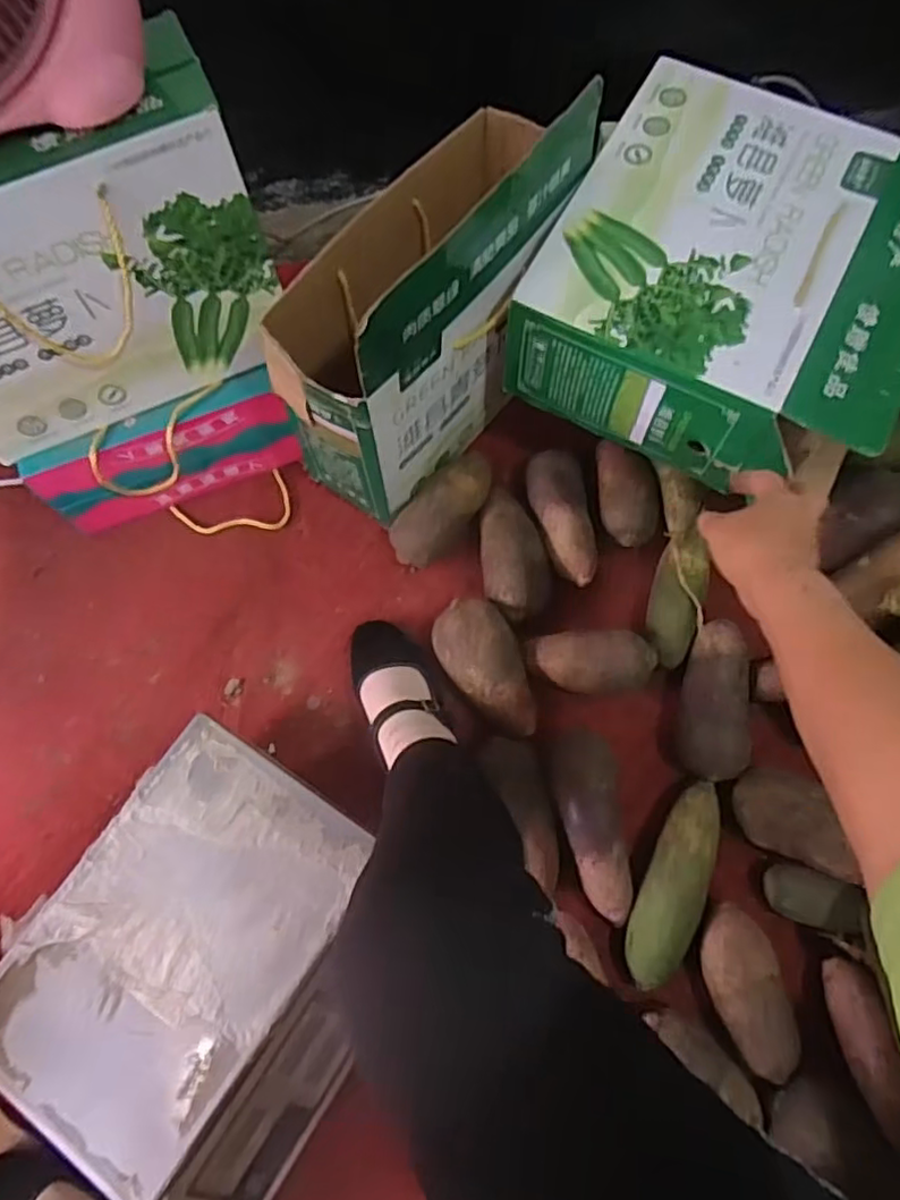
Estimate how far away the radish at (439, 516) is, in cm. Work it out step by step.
Edge pixels: (485, 457), (399, 563)
Physical size: about 16.1 cm
Apparent size = sqrt((485 - 399)^2 + (563 - 457)^2) = 136 px
Focal length: about 700 px
Distance = focal length * physical size / apparent size = 700 * 16.1 / 136 = 82.9 cm
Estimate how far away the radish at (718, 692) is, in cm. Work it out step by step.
Edge pixels: (714, 620), (713, 783)
Physical size: about 16.8 cm
Apparent size = sqrt((714 - 713)^2 + (783 - 620)^2) = 163 px
Distance = focal length * physical size / apparent size = 700 * 16.8 / 163 = 72.1 cm
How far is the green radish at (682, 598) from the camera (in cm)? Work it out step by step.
Edge pixels: (695, 526), (664, 668)
Physical size: about 15.9 cm
Apparent size = sqrt((695 - 664)^2 + (668 - 526)^2) = 145 px
Distance = focal length * physical size / apparent size = 700 * 15.9 / 145 = 76.8 cm
